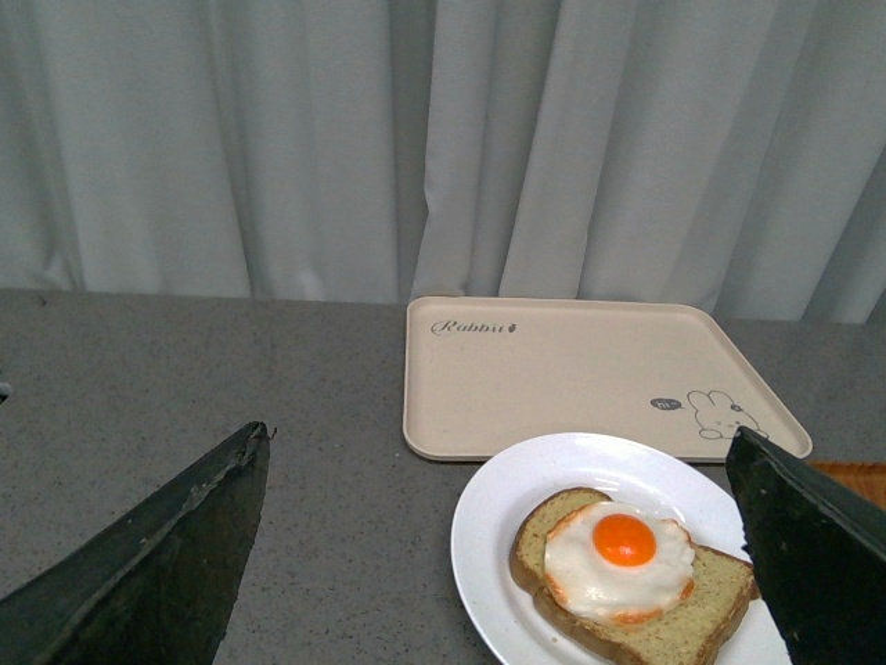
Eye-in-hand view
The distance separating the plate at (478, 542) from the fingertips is 30 cm.
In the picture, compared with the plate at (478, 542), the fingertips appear higher.
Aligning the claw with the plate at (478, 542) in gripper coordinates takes 2 cm to the right and 24 cm down.
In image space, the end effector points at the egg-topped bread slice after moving down.
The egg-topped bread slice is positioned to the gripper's right.
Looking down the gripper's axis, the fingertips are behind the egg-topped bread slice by 14 cm.
